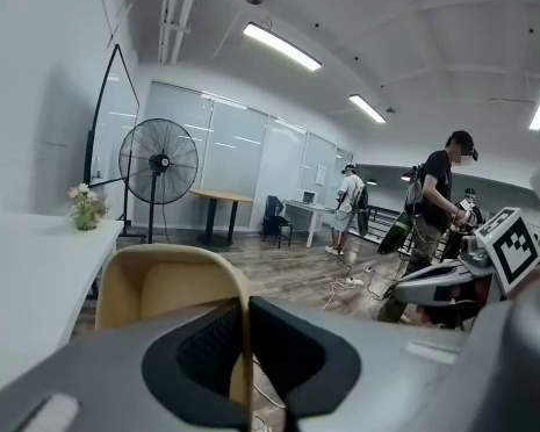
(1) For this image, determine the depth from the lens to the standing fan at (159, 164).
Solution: 1.37 m
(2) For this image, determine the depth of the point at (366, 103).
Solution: 2.93 m
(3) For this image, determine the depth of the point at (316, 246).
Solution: 3.47 m
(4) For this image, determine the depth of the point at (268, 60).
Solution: 2.91 m
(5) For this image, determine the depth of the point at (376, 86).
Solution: 3.33 m
